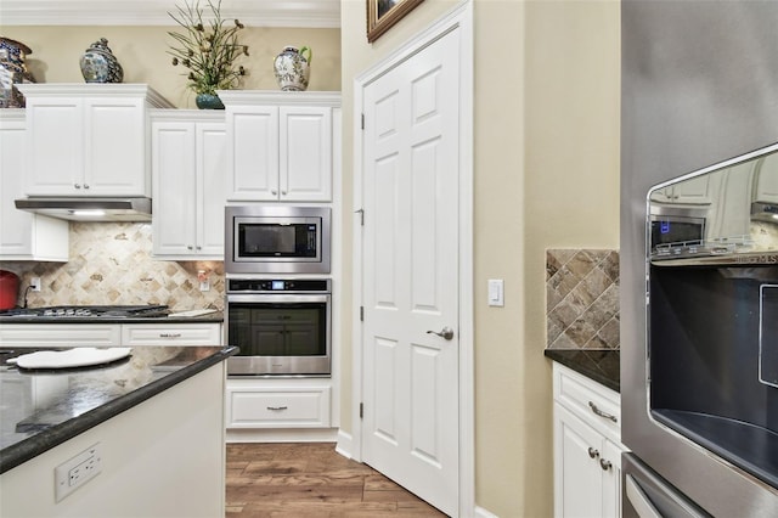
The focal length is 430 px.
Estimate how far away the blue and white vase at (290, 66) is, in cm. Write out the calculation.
Edges: (292, 46), (292, 91)
True size ≈ 33.2 cm
Size in pixels = 91 - 46 = 45 px
Distance = focal length × true size / size in pixels = 430 × 33.2 / 45 = 317.2 cm
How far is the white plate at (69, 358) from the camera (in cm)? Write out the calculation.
Edges: (7, 362), (131, 351)
True size ≈ 40.1 cm
Size in pixels = √((131 - 7)² + (362 - 351)²) = 124 px
Distance = focal length × true size / size in pixels = 430 × 40.1 / 124 = 139.1 cm
